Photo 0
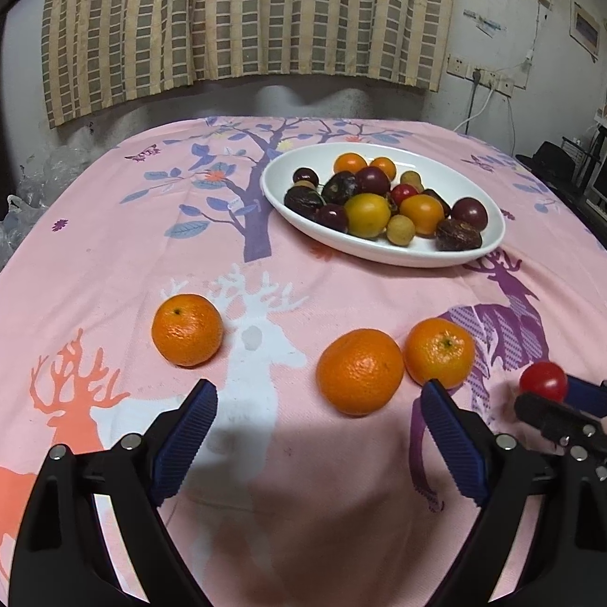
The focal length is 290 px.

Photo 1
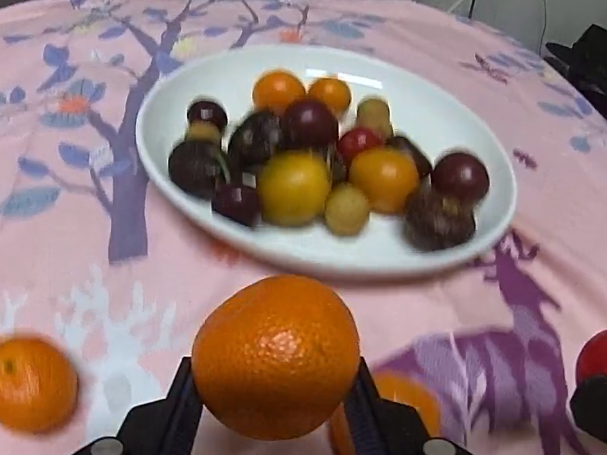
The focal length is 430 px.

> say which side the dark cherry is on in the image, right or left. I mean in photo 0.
right
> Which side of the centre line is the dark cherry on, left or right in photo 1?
right
